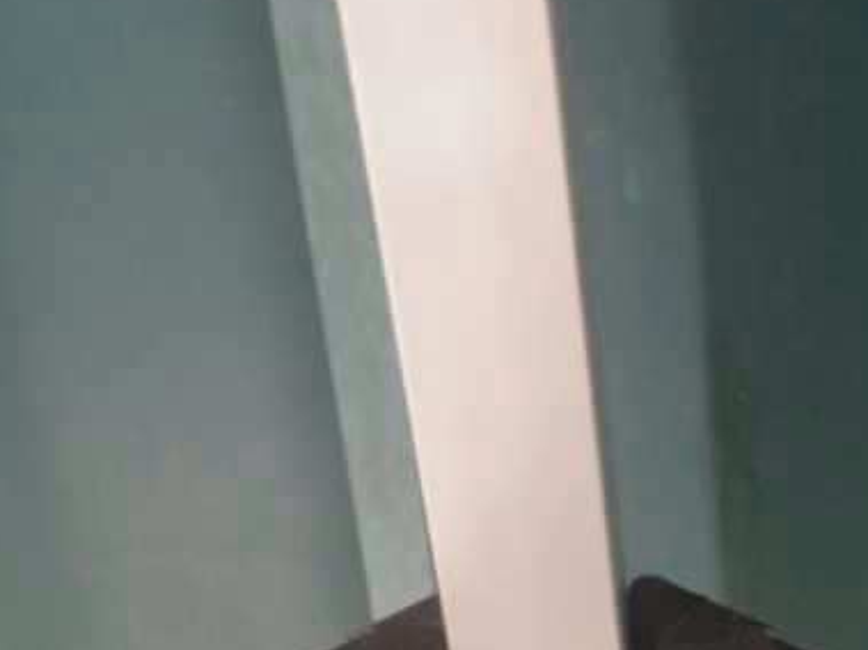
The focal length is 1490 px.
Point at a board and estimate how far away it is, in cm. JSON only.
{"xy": [456, 266], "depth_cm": 11.7}
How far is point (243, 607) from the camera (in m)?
0.265
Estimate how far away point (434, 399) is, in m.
0.121
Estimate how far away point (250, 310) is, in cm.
24.2
